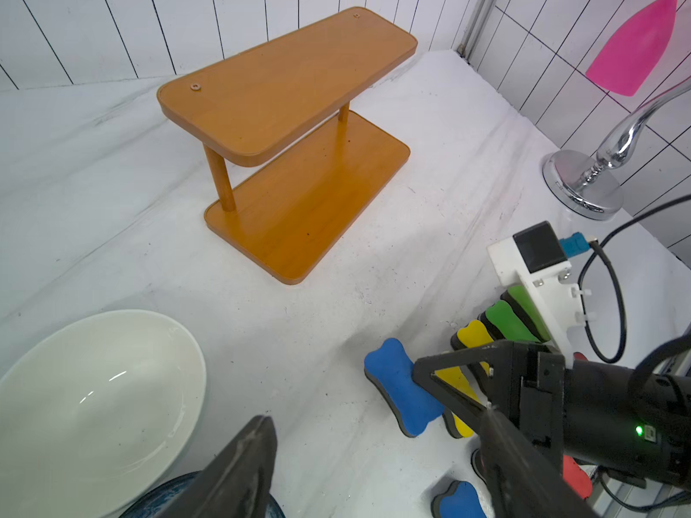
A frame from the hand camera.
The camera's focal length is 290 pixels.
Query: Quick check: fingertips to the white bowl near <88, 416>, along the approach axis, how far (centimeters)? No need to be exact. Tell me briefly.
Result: 9 cm along the approach axis.
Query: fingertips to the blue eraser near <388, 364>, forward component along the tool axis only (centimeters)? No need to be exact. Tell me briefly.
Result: 11 cm in the pointing direction.
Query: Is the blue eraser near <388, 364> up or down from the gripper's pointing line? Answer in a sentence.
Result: Go down.
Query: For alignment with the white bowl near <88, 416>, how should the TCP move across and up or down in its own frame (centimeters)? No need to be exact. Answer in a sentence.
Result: You'd move 22 cm to the left and 12 cm down.
